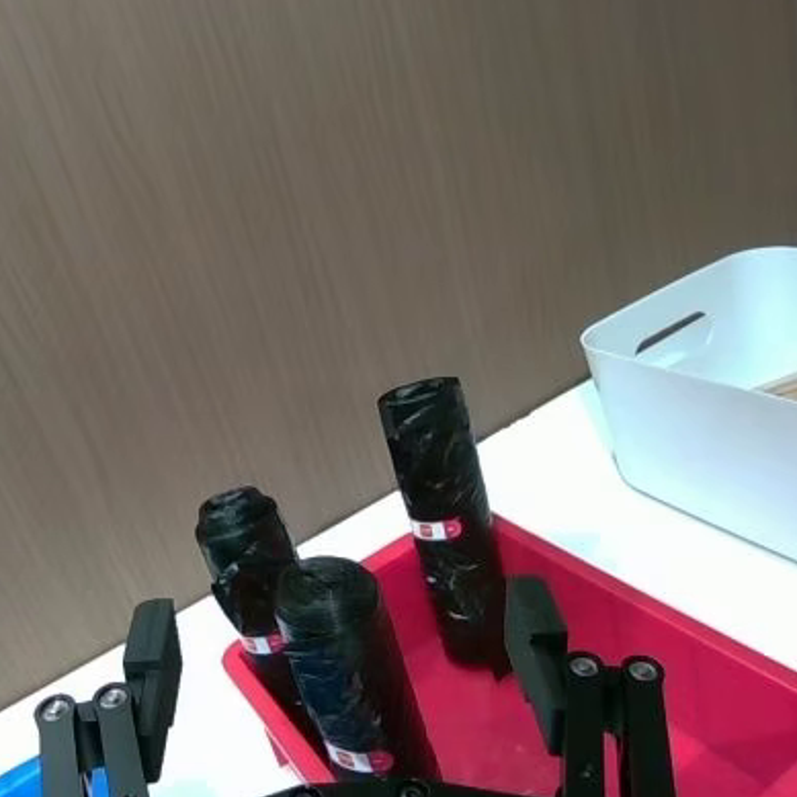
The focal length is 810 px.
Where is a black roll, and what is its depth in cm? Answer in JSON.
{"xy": [353, 683], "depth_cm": 29.2}
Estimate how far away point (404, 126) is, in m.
0.608
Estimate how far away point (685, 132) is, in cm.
73.8
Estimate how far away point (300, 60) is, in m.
0.562
